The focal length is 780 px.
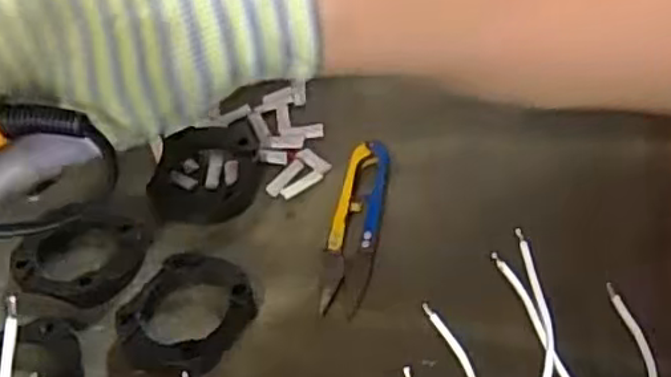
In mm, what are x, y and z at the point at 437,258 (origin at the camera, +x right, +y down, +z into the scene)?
(46, 32, 352)

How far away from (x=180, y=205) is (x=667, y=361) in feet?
0.761

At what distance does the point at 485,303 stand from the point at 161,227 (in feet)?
0.515

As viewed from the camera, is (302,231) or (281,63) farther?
(302,231)

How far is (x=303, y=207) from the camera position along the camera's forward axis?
382mm

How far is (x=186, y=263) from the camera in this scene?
34.8cm

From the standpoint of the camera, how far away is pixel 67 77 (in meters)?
0.259

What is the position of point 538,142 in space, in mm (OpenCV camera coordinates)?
(103, -22, 396)

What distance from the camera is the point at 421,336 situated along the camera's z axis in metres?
0.312

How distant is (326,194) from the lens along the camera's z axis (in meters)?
0.386

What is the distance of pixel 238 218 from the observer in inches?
14.93

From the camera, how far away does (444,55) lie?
306 millimetres

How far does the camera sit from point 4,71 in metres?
0.249

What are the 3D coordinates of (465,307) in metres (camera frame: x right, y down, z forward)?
(0.054, 0.050, 0.323)

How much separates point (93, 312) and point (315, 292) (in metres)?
0.100

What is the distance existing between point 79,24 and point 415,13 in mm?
120

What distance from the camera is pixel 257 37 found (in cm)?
28.4

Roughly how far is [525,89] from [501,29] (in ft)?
0.100

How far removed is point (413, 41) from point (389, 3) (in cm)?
1.7
